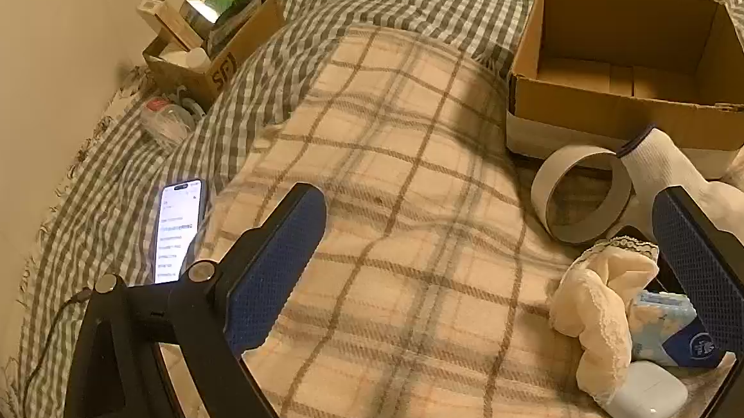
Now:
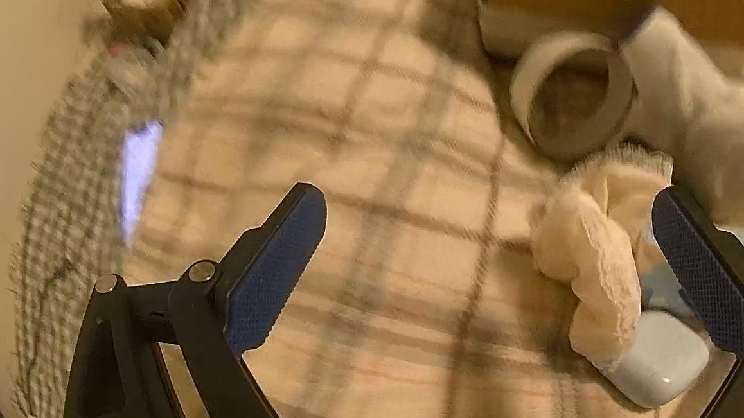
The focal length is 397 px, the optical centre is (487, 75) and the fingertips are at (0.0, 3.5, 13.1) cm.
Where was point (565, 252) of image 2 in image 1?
[574, 315]
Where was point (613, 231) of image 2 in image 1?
[611, 297]
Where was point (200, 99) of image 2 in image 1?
[258, 173]
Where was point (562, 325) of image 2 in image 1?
[571, 368]
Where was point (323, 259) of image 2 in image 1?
[387, 314]
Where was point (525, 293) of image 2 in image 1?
[543, 345]
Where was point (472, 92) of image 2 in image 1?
[499, 189]
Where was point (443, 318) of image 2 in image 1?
[479, 360]
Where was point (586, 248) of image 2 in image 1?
[591, 309]
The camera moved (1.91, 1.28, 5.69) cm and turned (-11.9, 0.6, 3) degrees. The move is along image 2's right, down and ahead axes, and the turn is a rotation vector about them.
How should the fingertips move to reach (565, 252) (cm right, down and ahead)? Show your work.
In image 1: (574, 315)
Lens distortion: too large to triangulate
Estimated depth ≈ 15.5 cm
Right of the camera ≈ 3.3 cm
Down from the camera ≈ 7.6 cm
From the fingertips = (right, down, depth) − fingertips = (3.3, 7.6, 15.5) − (0.0, 3.5, 13.1) = (3.3, 4.1, 2.4) cm
Would the fingertips close on that exact spot? no
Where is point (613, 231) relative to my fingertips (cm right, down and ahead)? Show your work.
In image 1: (611, 297)
Lens distortion: too large to triangulate
Estimated depth ≈ 14.4 cm
Right of the camera ≈ 5.1 cm
Down from the camera ≈ 6.3 cm
From the fingertips = (right, down, depth) − fingertips = (5.1, 6.3, 14.4) − (0.0, 3.5, 13.1) = (5.1, 2.8, 1.3) cm
Would the fingertips close on that exact spot? no
